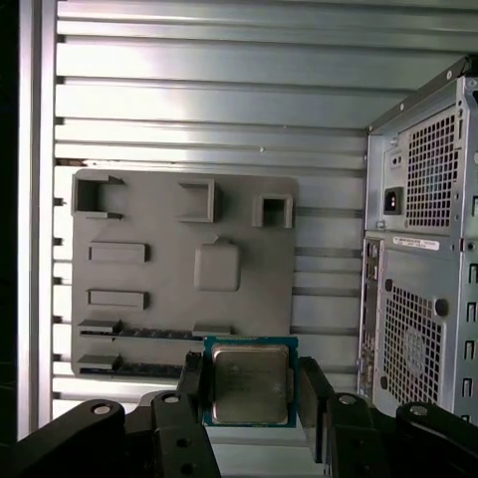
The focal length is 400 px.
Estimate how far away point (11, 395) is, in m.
1.281
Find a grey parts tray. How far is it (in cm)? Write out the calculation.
Location: (183, 256)
Edge pixels: (73, 272), (292, 277)
Span in the image = sqrt((292 - 73)**2 + (277 - 272)**2) = 219 px
Real span ~ 21.6 cm
Depth = focal length * real span / span in the image = 400 * 21.6 / 219 = 39.5 cm
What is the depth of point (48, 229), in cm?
39.5
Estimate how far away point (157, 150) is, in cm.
39.0
